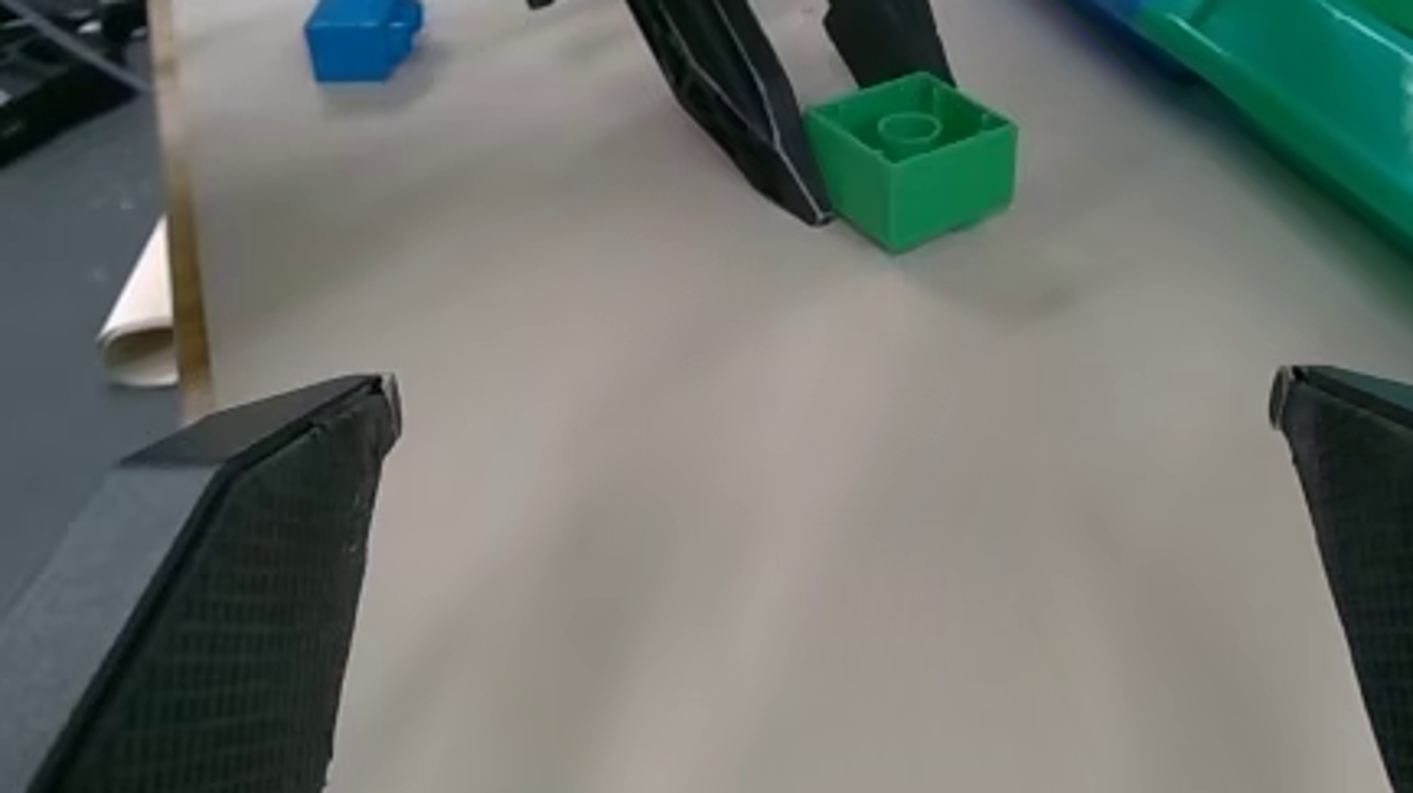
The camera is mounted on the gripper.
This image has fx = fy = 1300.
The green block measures 0.040 metres across.
